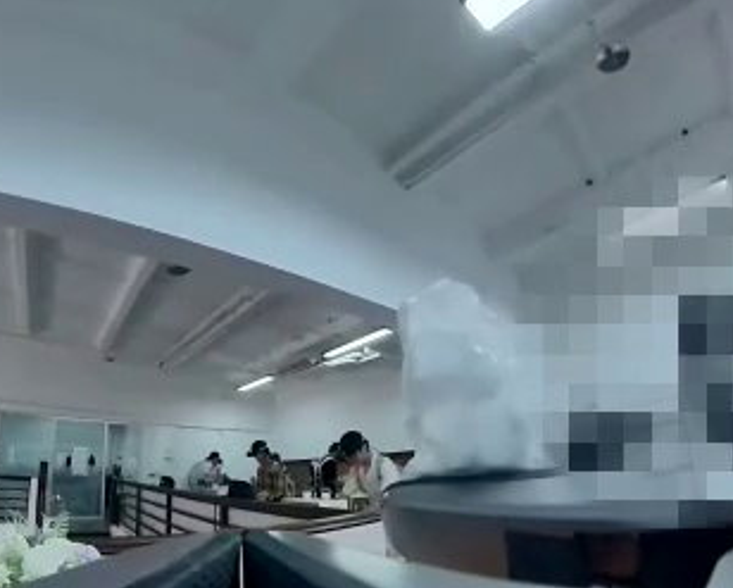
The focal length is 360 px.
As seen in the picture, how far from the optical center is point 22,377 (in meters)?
3.351

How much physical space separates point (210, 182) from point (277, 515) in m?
1.930

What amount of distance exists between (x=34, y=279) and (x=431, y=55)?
175.85 inches

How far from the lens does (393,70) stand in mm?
2442

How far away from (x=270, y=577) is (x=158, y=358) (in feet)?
18.534

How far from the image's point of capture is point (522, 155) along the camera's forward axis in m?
3.240

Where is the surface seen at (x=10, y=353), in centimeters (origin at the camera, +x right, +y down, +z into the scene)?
(-487.6, 66.0, 333.2)

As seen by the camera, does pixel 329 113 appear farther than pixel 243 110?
Yes

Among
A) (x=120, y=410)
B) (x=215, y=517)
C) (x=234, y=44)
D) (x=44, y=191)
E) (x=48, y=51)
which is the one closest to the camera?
(x=44, y=191)

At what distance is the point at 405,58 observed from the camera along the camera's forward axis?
2.380 meters

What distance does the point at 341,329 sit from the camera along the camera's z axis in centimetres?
507.7

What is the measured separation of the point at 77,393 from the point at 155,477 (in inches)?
69.42

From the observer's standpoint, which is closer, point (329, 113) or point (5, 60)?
point (5, 60)

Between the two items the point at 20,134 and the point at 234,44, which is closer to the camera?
the point at 20,134

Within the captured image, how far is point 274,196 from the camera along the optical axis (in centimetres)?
186.9

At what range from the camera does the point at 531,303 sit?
15.462ft

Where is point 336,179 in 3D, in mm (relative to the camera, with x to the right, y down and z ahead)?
(-171, -755, 2412)

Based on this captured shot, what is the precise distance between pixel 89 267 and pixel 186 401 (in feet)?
8.537

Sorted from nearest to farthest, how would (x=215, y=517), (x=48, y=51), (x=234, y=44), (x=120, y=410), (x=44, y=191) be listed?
(x=44, y=191), (x=48, y=51), (x=234, y=44), (x=215, y=517), (x=120, y=410)

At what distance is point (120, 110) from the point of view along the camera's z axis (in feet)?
4.430

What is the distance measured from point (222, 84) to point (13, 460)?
520.5cm

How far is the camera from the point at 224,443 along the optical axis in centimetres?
477.6

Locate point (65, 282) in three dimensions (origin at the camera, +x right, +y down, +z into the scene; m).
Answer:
(-3.414, -0.283, 3.217)
